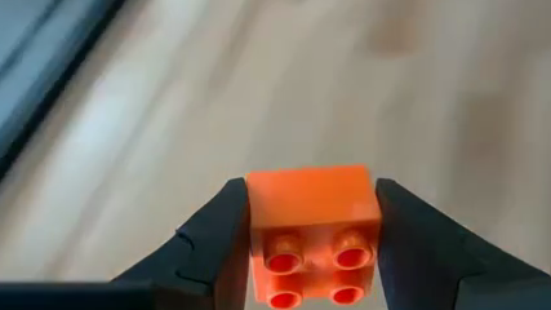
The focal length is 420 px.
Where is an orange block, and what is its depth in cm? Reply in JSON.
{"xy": [315, 209], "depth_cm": 9.7}
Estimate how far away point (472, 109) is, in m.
0.296
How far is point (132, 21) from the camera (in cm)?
41.2
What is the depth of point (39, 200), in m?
0.329
